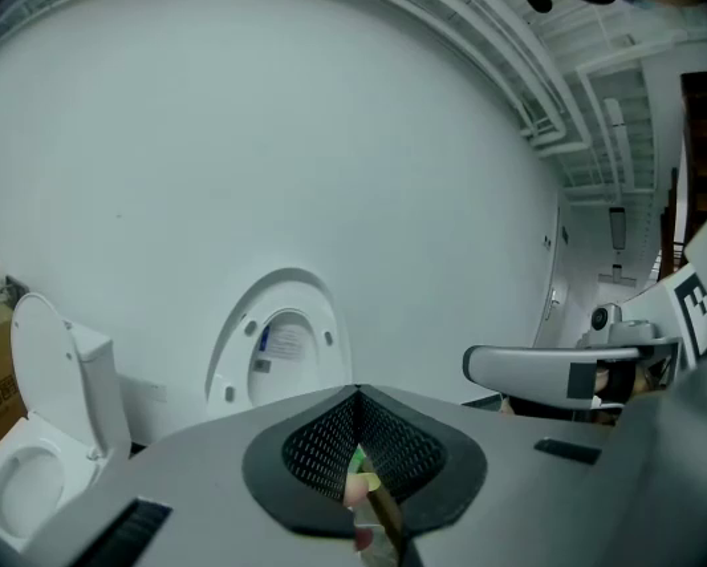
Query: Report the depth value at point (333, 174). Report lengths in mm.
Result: ~674 mm
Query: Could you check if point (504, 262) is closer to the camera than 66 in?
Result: yep
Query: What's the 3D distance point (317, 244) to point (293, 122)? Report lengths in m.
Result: ~0.468 m
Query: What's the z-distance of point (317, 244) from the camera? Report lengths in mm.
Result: ~686 mm
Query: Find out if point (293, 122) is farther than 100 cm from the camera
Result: nope
